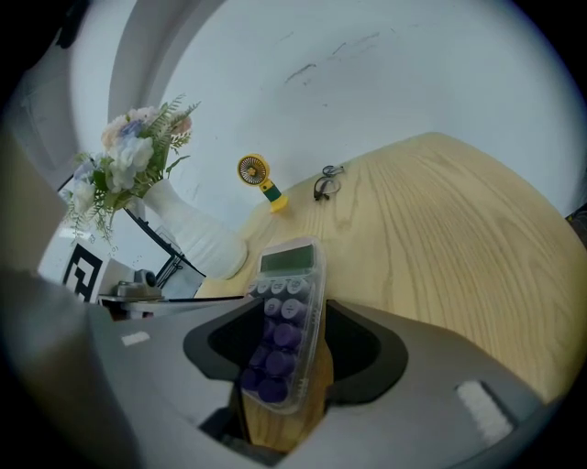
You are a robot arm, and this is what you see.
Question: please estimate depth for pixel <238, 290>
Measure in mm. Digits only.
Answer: 194

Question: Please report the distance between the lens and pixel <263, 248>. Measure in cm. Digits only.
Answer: 24.0

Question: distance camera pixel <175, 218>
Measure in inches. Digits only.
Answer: 6.7

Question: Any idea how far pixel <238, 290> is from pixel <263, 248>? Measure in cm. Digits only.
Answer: 8.3

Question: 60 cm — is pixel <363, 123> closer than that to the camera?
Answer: yes

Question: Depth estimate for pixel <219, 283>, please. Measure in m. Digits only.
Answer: 0.242

